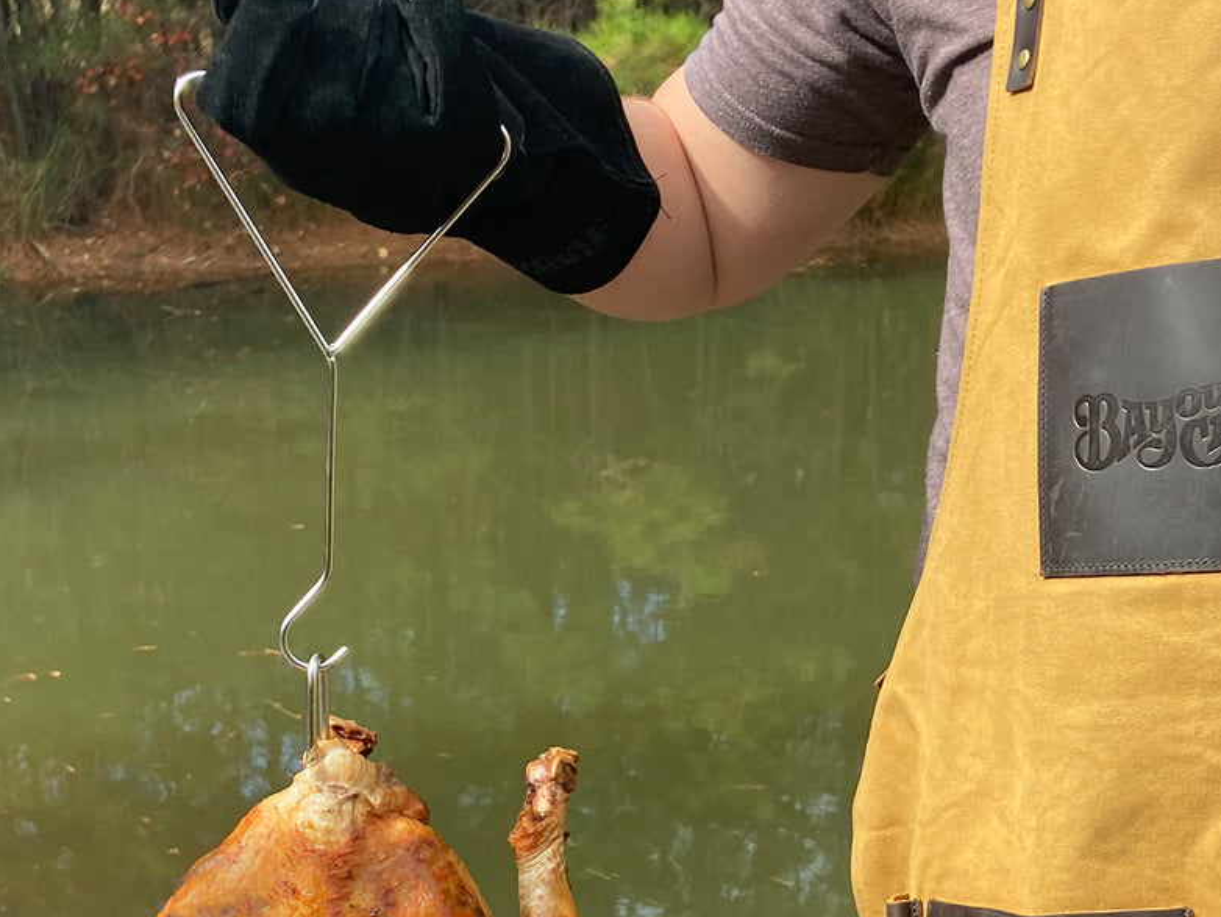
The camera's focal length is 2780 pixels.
Okay, and how long is the hook wire loop in centimetres?
33 centimeters, roughly.

